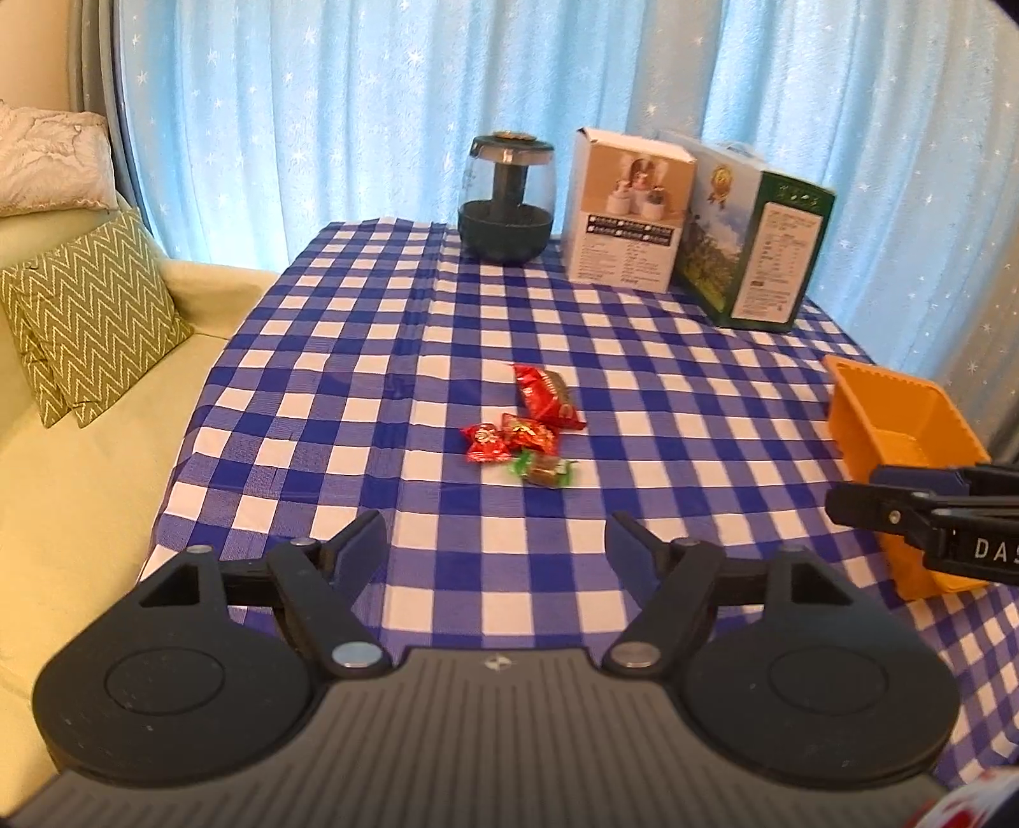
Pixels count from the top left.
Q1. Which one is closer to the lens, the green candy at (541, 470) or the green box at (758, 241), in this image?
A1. The green candy is nearer.

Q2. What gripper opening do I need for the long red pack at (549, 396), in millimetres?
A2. Looks like 38 millimetres.

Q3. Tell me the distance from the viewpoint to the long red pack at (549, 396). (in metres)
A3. It's 0.357 metres away.

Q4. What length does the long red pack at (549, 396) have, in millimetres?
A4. About 59 millimetres, I think.

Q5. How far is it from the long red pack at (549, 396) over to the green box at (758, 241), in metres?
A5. I get 0.328 metres.

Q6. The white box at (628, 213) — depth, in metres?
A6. Depth: 0.525 metres.

